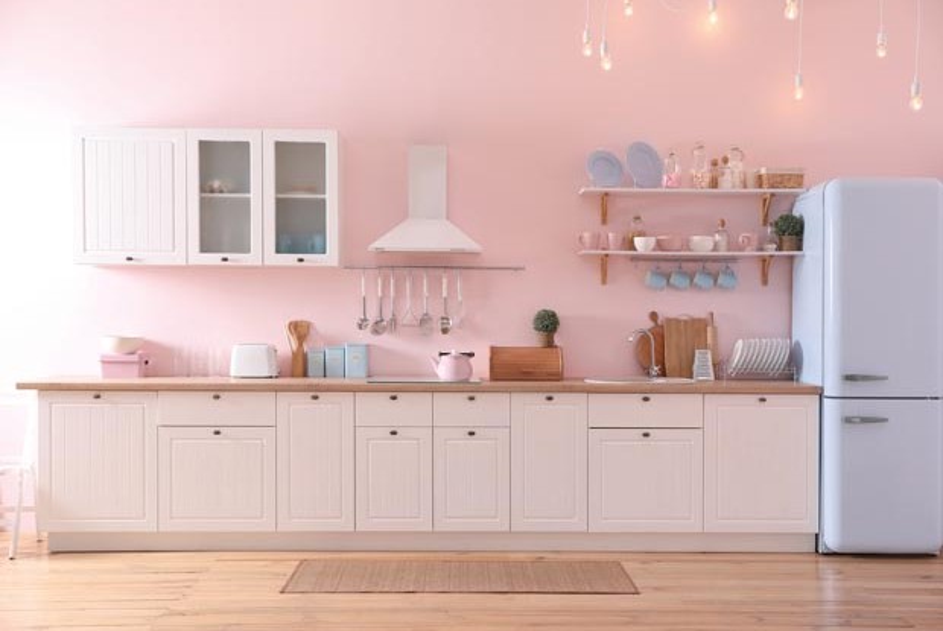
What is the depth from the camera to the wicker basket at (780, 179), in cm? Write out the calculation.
Edge pixels: (755, 178), (804, 179)
Physical size parallel to the image plane ≈ 24.2 cm
Size in the image = √((804 − 755)² + (179 − 178)²) = 49 px
Focal length ≈ 1020 px
Depth = focal length × physical size / size in the image = 1020 × 24.2 / 49 = 503.8 cm
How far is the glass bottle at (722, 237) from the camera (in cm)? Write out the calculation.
Edge pixels: (721, 218), (721, 252)
Physical size parallel to the image plane ≈ 16.8 cm
Size in the image = 252 − 218 = 34 px
Depth = focal length × physical size / size in the image = 1020 × 16.8 / 34 = 504.0 cm
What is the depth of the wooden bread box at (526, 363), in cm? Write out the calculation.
Edge pixels: (488, 363), (563, 363)
Physical size parallel to the image plane ≈ 36.5 cm
Size in the image = 563 − 488 = 75 px
Depth = focal length × physical size / size in the image = 1020 × 36.5 / 75 = 496.4 cm
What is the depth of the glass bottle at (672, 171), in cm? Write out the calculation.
Edge pixels: (673, 150), (671, 188)
Physical size parallel to the image plane ≈ 18.8 cm
Size in the image = √((673 − 671)² + (188 − 150)²) = 38 px
Depth = focal length × physical size / size in the image = 1020 × 18.8 / 38 = 504.6 cm
